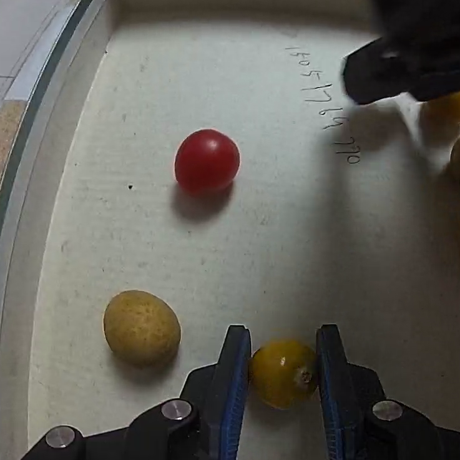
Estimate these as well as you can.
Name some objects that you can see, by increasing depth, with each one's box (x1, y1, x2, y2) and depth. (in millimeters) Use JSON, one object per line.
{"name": "small brown potato", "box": [103, 290, 181, 367], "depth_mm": 109}
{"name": "red cherry tomato", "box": [174, 129, 240, 195], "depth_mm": 124}

